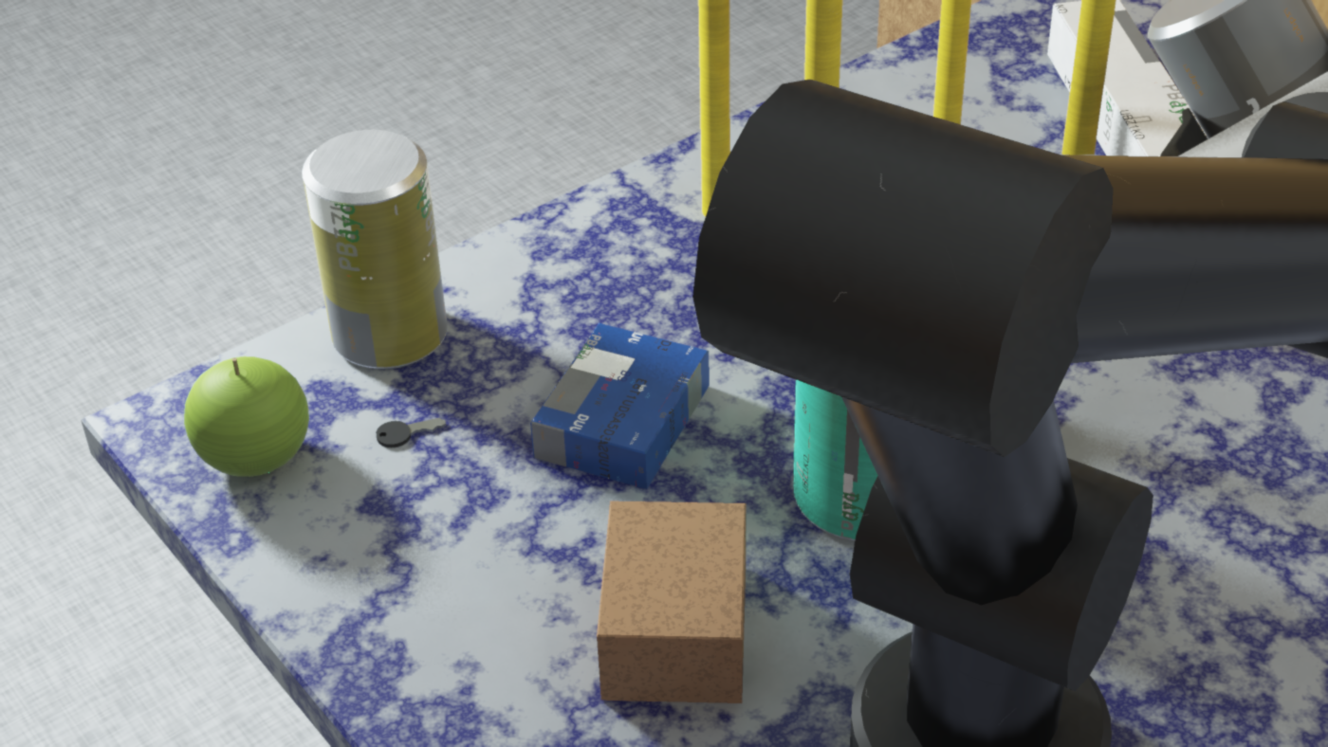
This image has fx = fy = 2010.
Find the depth of the can at (377, 247). Reply in plain English.
Answer:
It's about 1.064 meters away.
need distance the surface at (1080, 682) to the key at (404, 431)
Reply in plain English.
Answer:
It comes to 0.421 meters.
Distance of the key at (404, 431) from the lens? Reply in plain English.
Answer:
Approximately 1.082 meters.
Looking at this photo, would you say the surface at (1126, 118) is nearer to the camera than the box at (673, 603)?
Answer:
No.
At what distance from the camera does the surface at (1014, 622) appear? Reply in plain English.
Answer:
The surface at (1014, 622) sits about 0.777 meters away.
